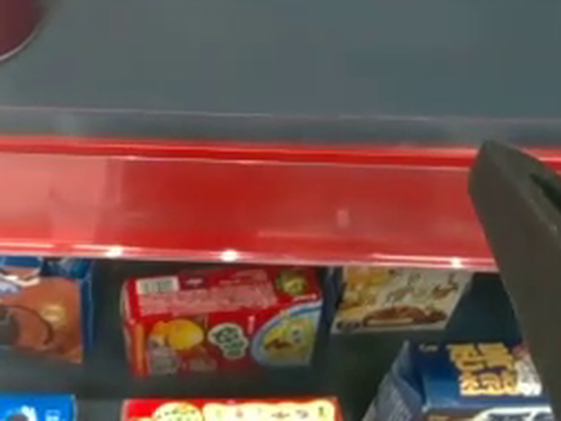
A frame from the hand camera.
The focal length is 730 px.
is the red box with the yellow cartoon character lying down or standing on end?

lying down on its side

I'd like the distance from the camera to the glossy red shelf edge strip at [154, 206]. No need to be exact. Tell me briefly.

24 cm.

Relative to the camera, is the point at [417, 408] nearer than the point at [257, 241]?

no

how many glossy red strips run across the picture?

just one

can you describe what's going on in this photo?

it looks like a close view of a store-style shelf, with a plain dark grey surface at the top and a shiny red strip along its edge. below the strip there are several colourful snack-style boxes, mostly red and blue, on a dark surface. a dark gripper finger pokes in from the right side.

Which is further off, the point at [161, 350] or the point at [279, 21]? Tell me briefly.

The point at [161, 350] lies farther out.

